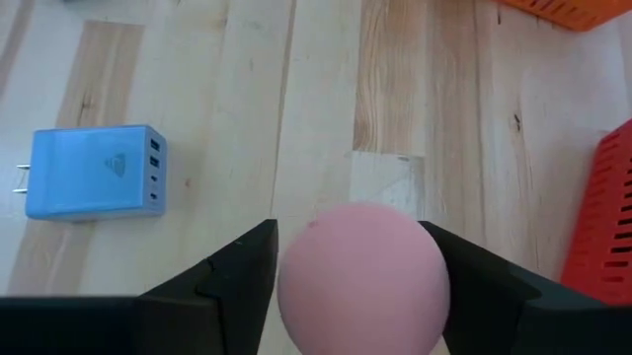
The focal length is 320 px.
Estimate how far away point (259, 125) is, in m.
0.193
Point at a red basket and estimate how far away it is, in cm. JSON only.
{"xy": [597, 267], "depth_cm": 15.4}
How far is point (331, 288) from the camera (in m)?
0.077
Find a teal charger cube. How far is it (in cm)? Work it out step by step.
Position in the image: (97, 169)
Opposite edges: (94, 127), (98, 217)
Size in the image = √((98 − 94)² + (217 − 127)²) = 90 px
Real size ≈ 4.6 cm
Distance = focal length × real size ÷ size in the image = 320 × 4.6 ÷ 90 = 16.4 cm
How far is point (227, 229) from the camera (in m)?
0.179
